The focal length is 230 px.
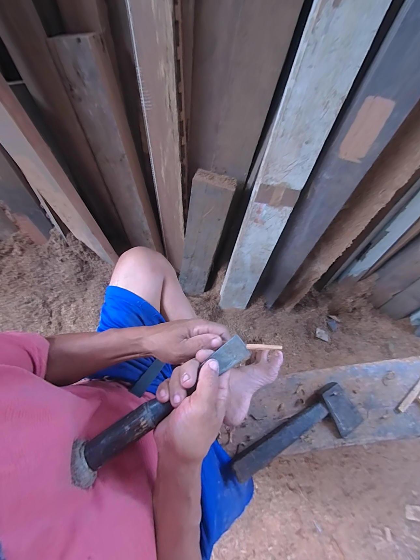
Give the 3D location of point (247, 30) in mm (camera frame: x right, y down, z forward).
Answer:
(81, -539, 502)

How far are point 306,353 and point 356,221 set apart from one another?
63.7 centimetres

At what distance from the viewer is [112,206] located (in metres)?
0.863

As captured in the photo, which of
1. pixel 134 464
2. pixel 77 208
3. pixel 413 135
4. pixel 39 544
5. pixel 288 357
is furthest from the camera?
pixel 288 357

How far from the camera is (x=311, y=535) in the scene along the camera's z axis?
0.949 meters

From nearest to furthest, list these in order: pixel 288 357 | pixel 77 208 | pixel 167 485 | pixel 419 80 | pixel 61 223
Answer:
pixel 167 485 → pixel 419 80 → pixel 77 208 → pixel 61 223 → pixel 288 357

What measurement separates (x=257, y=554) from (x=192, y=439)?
1.183 metres

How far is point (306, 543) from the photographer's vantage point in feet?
3.082

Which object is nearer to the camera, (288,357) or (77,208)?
(77,208)

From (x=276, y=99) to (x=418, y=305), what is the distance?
1131 millimetres

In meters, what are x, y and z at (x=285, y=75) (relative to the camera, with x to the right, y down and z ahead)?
(0.172, -0.469, 0.534)

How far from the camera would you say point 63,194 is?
2.184 ft

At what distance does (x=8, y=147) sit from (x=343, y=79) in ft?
2.665

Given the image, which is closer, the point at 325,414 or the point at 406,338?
the point at 325,414

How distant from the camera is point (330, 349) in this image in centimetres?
113.8

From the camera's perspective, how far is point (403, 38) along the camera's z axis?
1.460 feet

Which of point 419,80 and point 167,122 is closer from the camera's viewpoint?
point 419,80

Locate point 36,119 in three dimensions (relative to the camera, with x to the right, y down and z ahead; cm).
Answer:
(-48.0, -44.3, 64.3)

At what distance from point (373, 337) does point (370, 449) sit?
50.8 cm

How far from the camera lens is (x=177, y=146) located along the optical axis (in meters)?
0.670

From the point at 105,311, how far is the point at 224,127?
22.41 inches

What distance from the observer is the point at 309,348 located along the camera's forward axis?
111.1 centimetres

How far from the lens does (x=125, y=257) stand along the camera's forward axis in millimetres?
547
